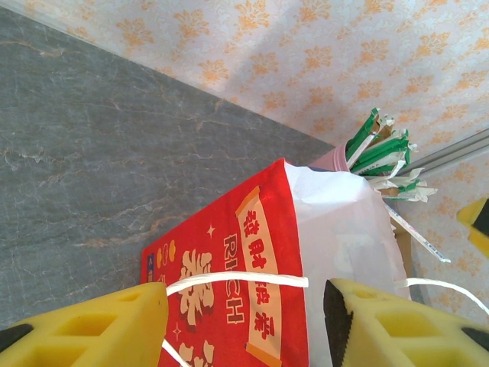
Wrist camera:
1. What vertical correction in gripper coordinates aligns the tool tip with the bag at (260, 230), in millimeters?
The gripper should go 37 millimeters down.
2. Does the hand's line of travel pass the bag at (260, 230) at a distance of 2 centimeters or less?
No
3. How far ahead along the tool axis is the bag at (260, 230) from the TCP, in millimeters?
89 millimeters ahead.
